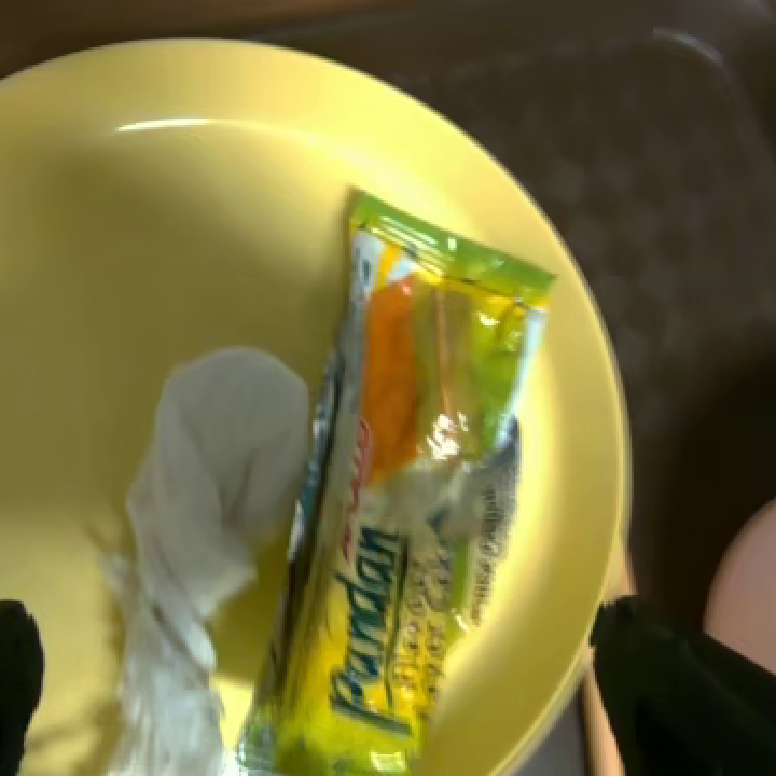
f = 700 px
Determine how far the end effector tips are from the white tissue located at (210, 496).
50 millimetres.
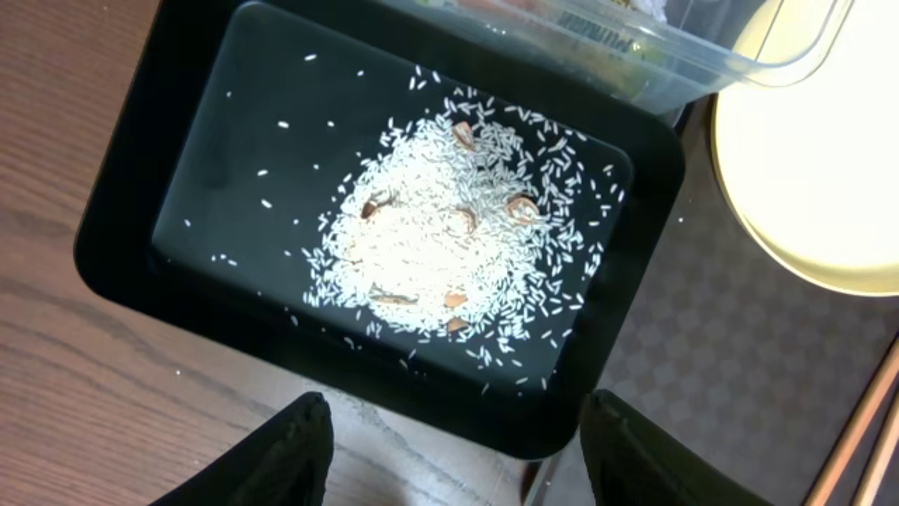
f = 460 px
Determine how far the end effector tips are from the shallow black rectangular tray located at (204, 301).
220 millimetres.
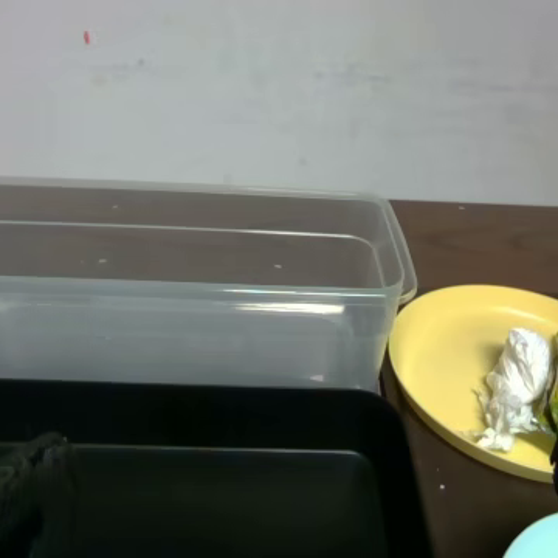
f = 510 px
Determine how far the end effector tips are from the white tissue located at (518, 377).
260 millimetres.
